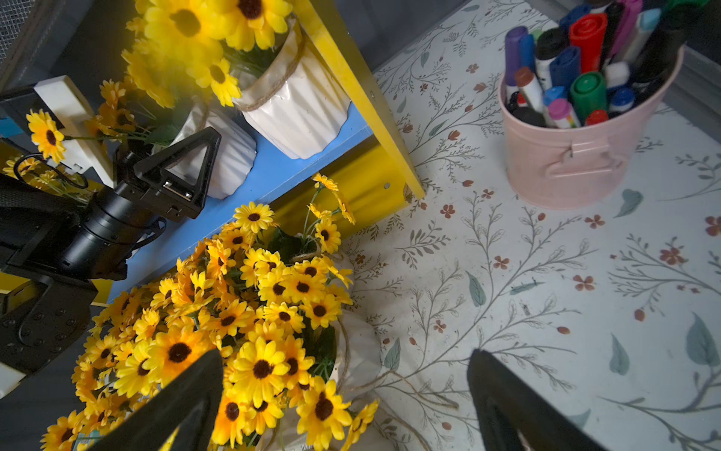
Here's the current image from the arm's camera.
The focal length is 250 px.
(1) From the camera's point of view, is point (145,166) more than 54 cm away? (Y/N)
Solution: N
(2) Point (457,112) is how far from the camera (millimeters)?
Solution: It's 356 mm away.
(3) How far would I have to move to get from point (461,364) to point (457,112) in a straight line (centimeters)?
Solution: Looks like 29.8 cm.
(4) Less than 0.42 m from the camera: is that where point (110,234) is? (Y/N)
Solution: Y
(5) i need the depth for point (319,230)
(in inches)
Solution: 10.2 in, roughly.
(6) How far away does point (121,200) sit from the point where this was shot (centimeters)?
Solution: Estimated at 24.4 cm.
